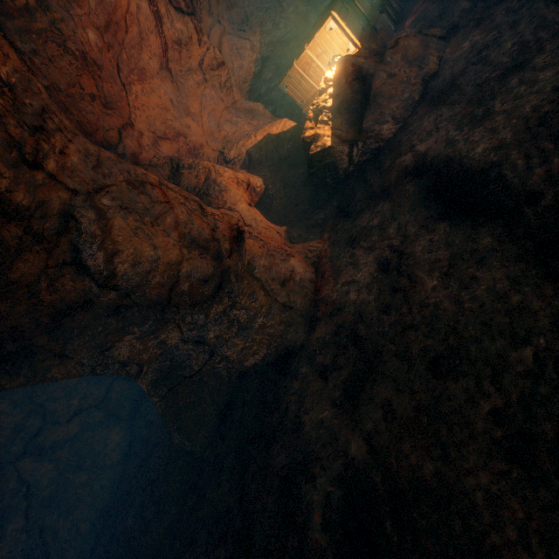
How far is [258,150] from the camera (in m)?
7.27

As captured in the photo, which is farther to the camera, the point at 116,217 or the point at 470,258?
the point at 116,217

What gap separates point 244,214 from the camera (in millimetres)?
5125

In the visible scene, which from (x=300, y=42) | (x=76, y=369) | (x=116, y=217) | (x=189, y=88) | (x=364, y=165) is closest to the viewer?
(x=116, y=217)

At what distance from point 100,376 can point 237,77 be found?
11.2m

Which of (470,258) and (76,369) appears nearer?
(470,258)

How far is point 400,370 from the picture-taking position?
107 inches

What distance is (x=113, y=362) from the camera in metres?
4.79

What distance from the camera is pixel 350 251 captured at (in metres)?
4.16

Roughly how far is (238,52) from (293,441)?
992cm

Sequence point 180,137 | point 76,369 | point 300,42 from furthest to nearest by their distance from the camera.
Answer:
point 300,42 > point 180,137 > point 76,369

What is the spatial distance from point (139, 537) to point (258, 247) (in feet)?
18.6

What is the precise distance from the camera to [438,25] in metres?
5.58

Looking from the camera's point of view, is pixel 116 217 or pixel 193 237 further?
pixel 193 237

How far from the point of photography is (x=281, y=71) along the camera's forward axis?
29.3ft

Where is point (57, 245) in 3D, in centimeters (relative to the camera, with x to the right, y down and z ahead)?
(-241, -36, 303)

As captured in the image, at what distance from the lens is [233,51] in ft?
26.6

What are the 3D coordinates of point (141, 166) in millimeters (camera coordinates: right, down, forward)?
(-2451, -2016, 4980)

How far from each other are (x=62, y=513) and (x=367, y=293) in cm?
929

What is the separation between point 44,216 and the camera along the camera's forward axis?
2.81 meters

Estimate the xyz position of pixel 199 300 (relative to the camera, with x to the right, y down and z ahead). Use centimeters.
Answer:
(-113, 29, 395)

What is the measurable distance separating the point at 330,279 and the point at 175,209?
7.76 feet

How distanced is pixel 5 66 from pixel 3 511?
374 inches
